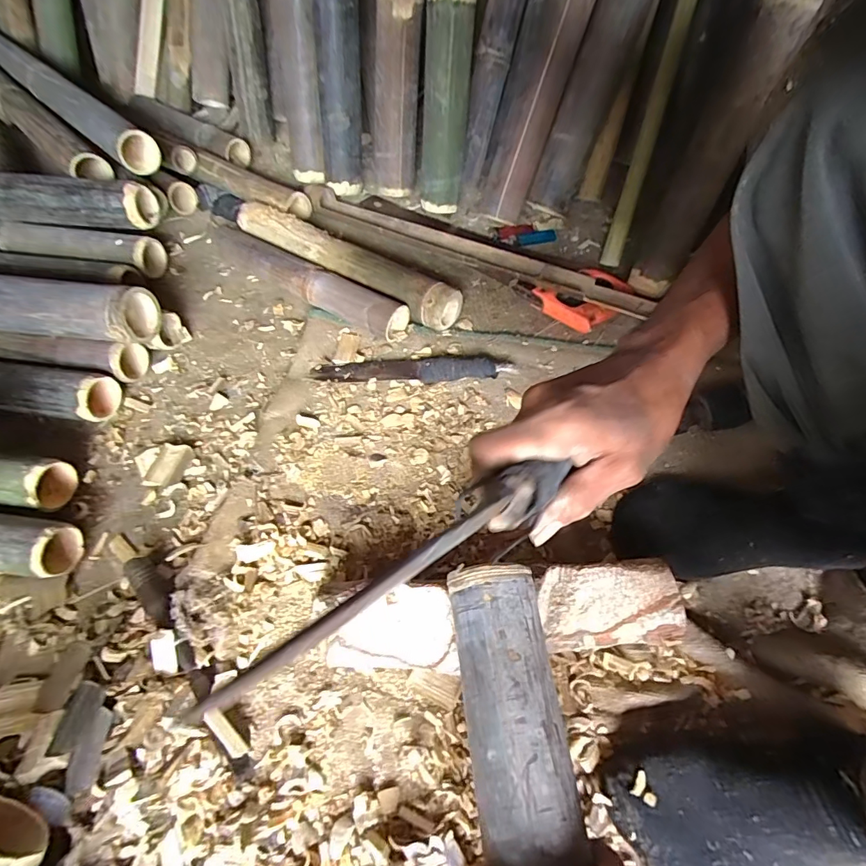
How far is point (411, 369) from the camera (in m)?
0.61
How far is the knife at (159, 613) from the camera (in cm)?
43.5
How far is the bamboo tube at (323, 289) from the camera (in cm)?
69.9
